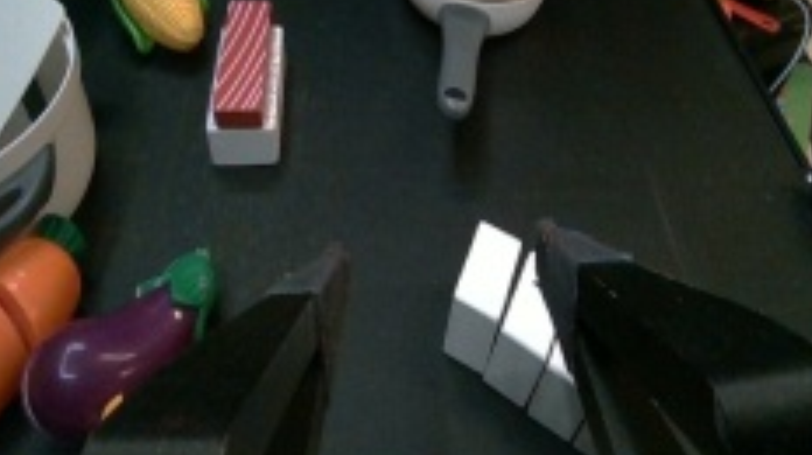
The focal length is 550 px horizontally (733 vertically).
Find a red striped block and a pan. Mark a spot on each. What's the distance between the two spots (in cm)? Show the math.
Red striped block: at (243, 71), depth ~ 30.5 cm
Pan: at (474, 8), depth ~ 34.4 cm
Difference in the image plane ~ 13.6 cm
Depth difference = 34.4 - 30.5 = 3.9 cm
Distance = sqrt(difference in the image plane**2 + depth difference**2) = sqrt(13.6**2 + 3.9**2) = 14.1 cm
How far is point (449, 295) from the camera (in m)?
0.28
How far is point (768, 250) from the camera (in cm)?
31.5
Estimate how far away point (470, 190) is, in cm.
31.6
